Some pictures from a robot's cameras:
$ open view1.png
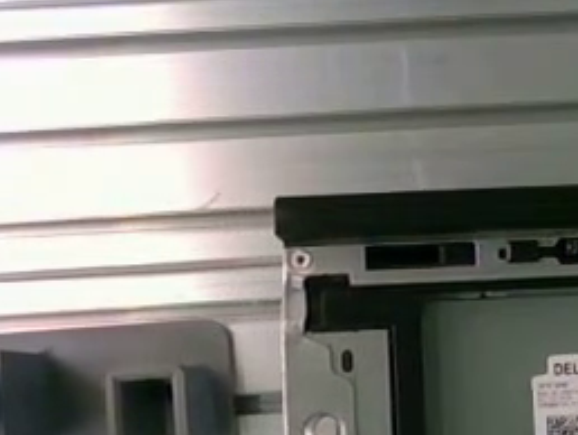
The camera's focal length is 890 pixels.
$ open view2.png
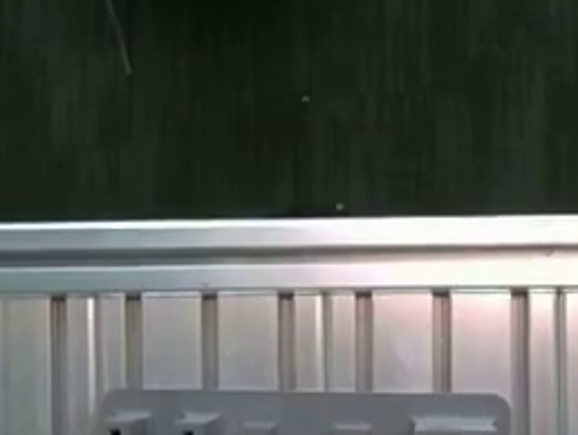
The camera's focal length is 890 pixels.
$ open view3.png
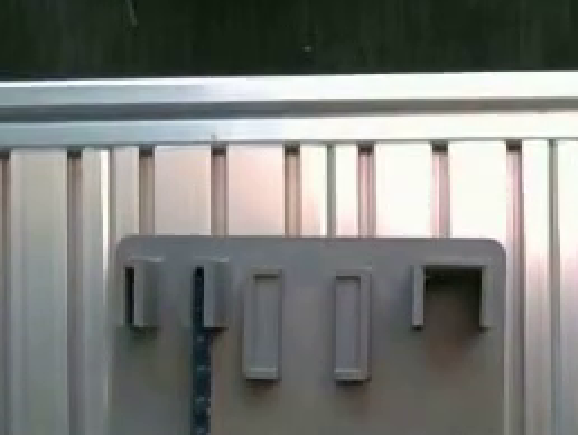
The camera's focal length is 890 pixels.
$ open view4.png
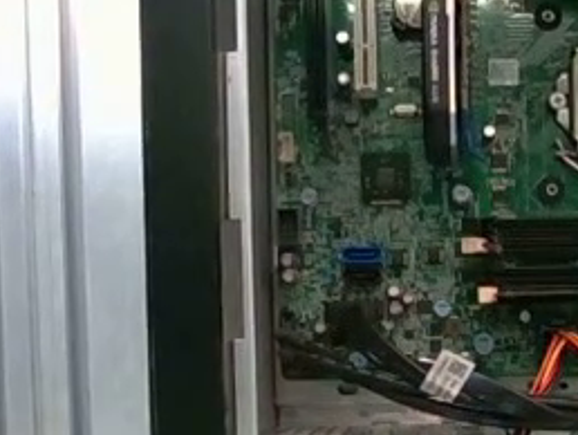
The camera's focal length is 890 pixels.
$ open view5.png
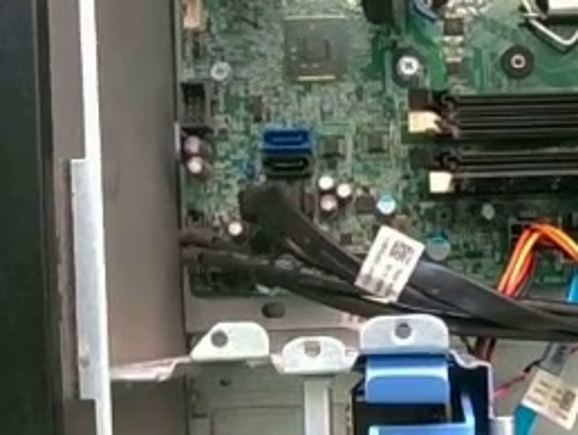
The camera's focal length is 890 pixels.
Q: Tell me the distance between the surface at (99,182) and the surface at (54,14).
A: about 3.1 centimeters
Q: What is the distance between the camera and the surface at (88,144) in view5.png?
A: about 17.4 centimeters
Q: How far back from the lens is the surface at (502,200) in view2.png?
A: about 124.5 centimeters
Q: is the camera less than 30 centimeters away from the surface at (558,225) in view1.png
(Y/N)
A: Y
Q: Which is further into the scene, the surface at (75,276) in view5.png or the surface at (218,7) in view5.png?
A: the surface at (218,7) in view5.png
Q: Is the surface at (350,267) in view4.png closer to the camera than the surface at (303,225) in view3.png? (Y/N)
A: Y
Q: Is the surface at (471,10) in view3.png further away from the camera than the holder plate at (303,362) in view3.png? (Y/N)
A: Y
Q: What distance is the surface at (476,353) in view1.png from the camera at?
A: about 21.6 centimeters
